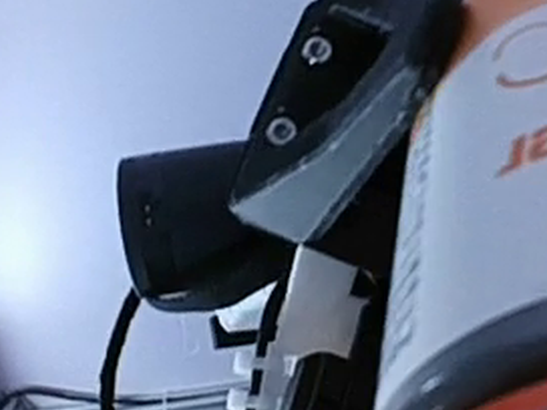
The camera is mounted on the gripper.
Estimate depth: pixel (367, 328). The camera is separated from pixel (367, 328) by 18 cm.
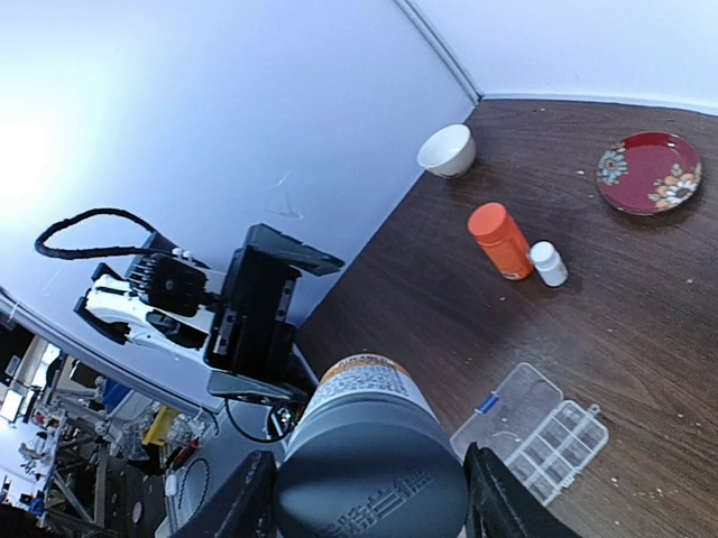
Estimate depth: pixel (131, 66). The camera is separated from pixel (131, 66) by 53 cm.
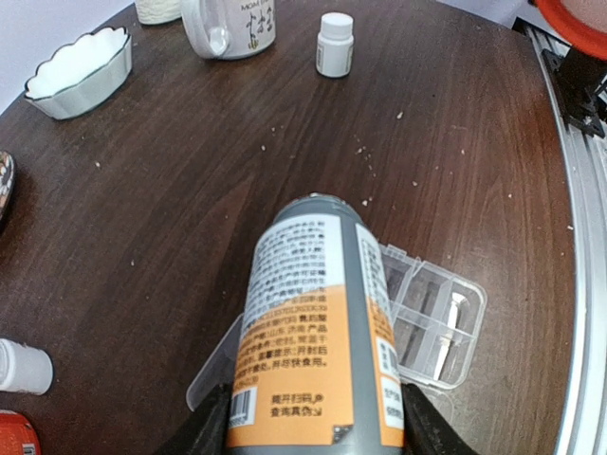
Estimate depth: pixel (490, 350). The camera is separated from pixel (490, 350) by 17 cm.
